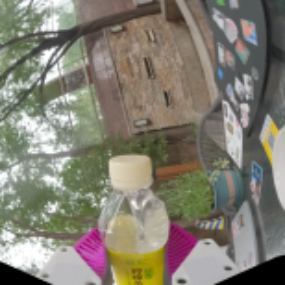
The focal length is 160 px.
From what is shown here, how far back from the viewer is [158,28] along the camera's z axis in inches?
108.98

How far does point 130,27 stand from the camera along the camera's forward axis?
112.41 inches

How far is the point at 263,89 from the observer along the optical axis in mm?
262

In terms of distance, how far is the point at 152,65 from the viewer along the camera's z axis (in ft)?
9.82

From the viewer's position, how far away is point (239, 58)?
11.87 inches
